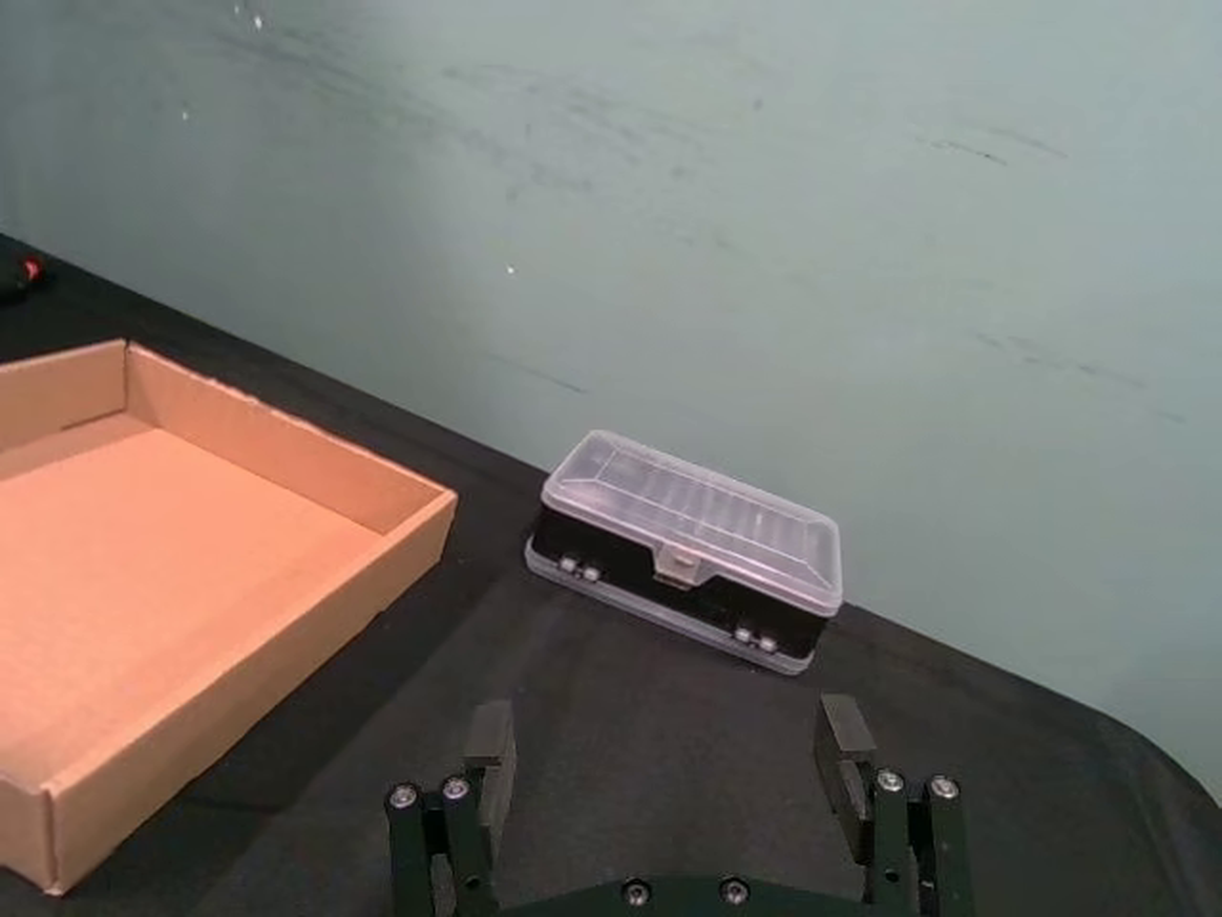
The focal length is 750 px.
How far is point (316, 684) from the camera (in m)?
0.285
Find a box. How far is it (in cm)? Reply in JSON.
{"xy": [652, 533], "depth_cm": 36.4}
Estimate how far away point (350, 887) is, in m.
0.223
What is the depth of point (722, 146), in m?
0.637
